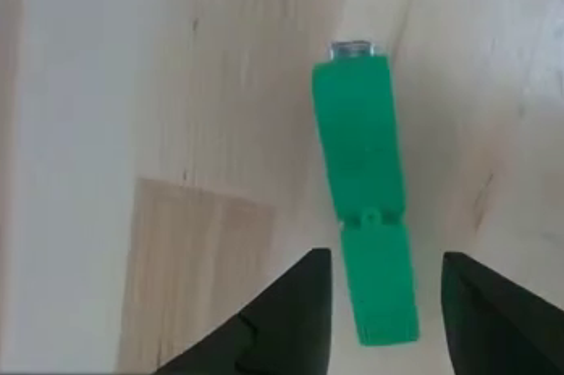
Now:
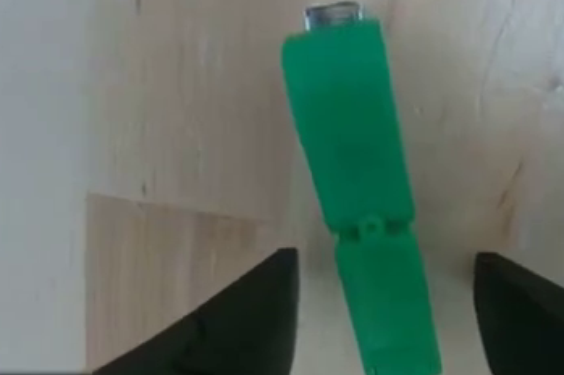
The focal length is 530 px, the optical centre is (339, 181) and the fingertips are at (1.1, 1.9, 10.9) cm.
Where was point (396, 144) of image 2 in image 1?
[395, 152]
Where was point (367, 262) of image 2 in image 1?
[365, 245]
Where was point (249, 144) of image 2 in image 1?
[275, 144]
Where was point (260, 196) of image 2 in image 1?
[280, 186]
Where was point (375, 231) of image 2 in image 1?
[374, 221]
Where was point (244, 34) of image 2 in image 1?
[280, 54]
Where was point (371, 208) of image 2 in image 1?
[372, 203]
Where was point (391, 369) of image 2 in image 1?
[379, 332]
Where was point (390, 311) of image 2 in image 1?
[381, 284]
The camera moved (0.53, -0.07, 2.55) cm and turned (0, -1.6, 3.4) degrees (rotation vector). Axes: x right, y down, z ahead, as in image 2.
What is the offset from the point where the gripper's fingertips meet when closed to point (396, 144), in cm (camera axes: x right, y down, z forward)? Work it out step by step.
Same point in image 1: (395, 152)
Lens distortion: small
Corrected for the turn = (395, 152) rotated by (0, 1.6, -3.4) degrees = (408, 148)
Parallax in x = 408 − 396 = 12 px
Pixels from centre = 408 − 339 = 69 px
Depth = (focal length × move right − pixels from centre × move ahead) / parallax = (530 × 0.53 − 69 × 2.55) / 12 = (280.9 − 175.95) / 12 = 104.95 / 12 = 8.7 cm
Right of the camera = (x − centre x) × depth / focal length = (396 − 339) × 8.7 / 530 = 0.9 cm
Down from the camera = (y − centre y) × depth / focal length = (144 − 181) × 8.7 / 530 = -0.6 cm
From the fingertips = (right, down, depth) − fingertips = (0.9, -0.6, 8.7) − (1.1, 1.9, 10.9) = (-0.2, -2.5, -2.2) cm
Between the fingers? no
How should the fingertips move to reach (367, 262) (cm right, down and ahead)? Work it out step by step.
Same point in image 1: (365, 245)
Lens distortion: small
Corrected for the turn = (365, 245) rotated by (0, 1.6, -3.4) degrees = (384, 243)
Parallax in y = 243 − 262 = -19 px
Pixels from centre = 243 − 181 = 62 px
Depth = (focal length × move down − pixels from centre × move ahead) / parallax = (530 × (-0.07) − 62 × 2.55) / (-19) = (-37.1 − 158.1) / (-19) = -195.2 / (-19) = 10.3 cm
Right of the camera = (x − centre x) × depth / focal length = (367 − 339) × 10.3 / 530 = 0.5 cm
Down from the camera = (y − centre y) × depth / focal length = (262 − 181) × 10.3 / 530 = 1.6 cm
From the fingertips = (right, down, depth) − fingertips = (0.5, 1.6, 10.3) − (1.1, 1.9, 10.9) = (-0.6, -0.3, -0.6) cm
Between the fingers? yes
